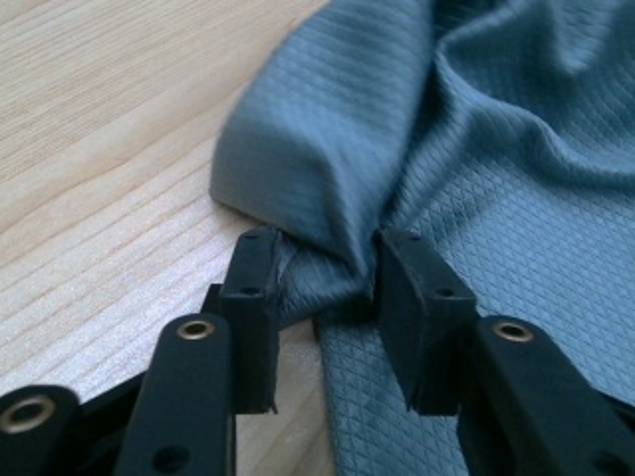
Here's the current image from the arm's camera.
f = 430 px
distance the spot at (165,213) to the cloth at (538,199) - 10.4 centimetres
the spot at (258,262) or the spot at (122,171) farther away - the spot at (122,171)
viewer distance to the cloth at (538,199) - 12.0 centimetres
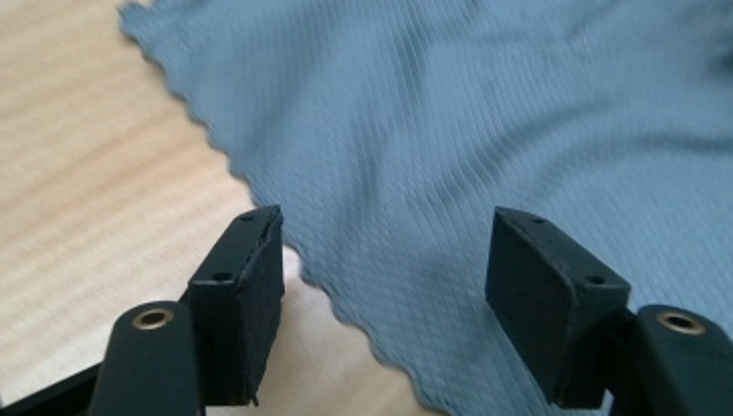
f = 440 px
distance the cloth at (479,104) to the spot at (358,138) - 4.5 centimetres
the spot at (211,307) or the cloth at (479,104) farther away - the cloth at (479,104)
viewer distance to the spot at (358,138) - 14.0 centimetres
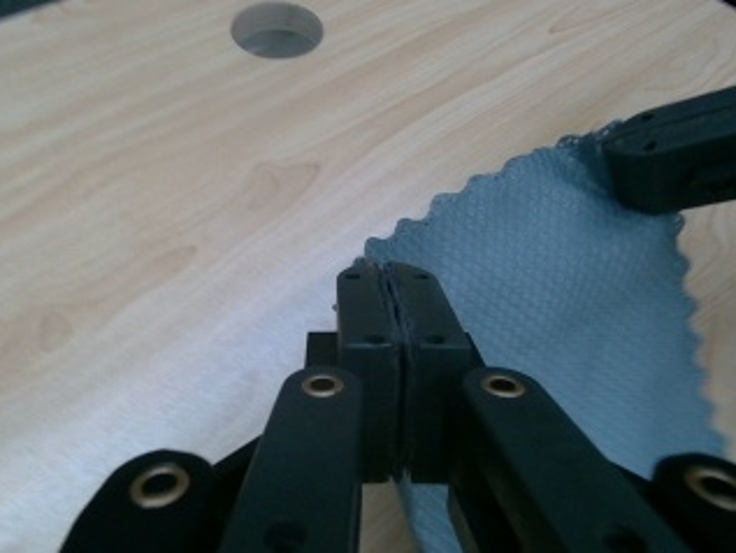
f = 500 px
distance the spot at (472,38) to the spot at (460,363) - 26.2 centimetres
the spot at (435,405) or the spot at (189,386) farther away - the spot at (189,386)
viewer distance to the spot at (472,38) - 28.7 centimetres
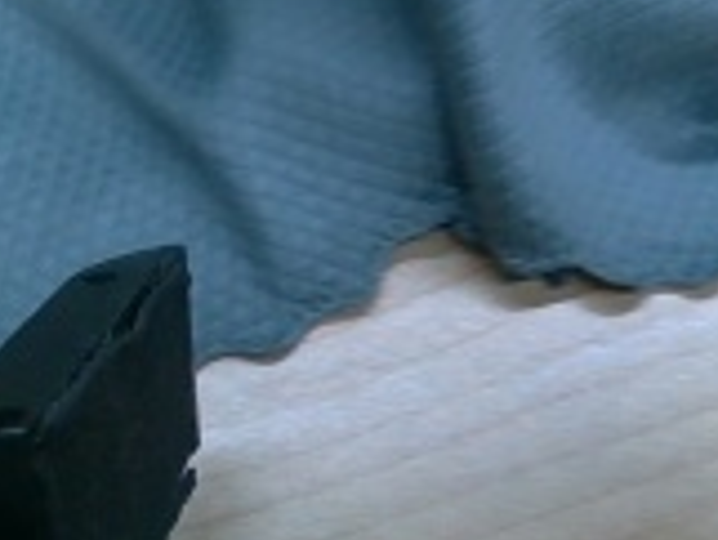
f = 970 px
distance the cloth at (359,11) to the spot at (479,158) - 2.6 centimetres
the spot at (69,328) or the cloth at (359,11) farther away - the cloth at (359,11)
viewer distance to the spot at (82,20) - 14.1 centimetres
